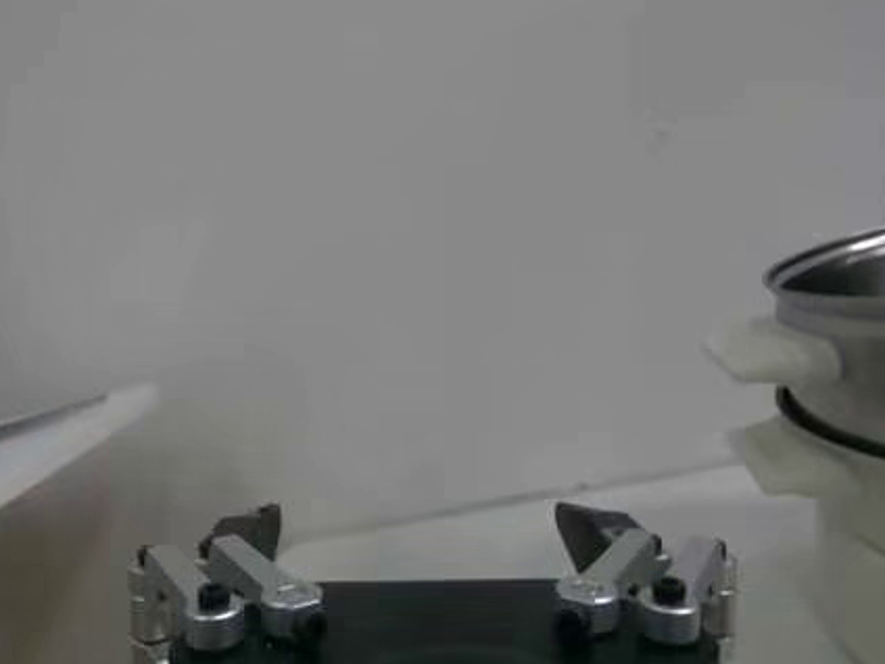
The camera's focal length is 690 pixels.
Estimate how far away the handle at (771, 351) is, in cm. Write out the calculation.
Actual size ≈ 6.8 cm
Endpoints: (704, 348), (837, 354)
Apparent size = √((837 − 704)² + (354 − 348)²) = 133 px
Depth = focal length × actual size / apparent size = 690 × 6.8 / 133 = 35.3 cm
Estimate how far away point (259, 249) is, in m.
0.69
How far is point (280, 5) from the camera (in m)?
0.64
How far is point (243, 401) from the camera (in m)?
0.72
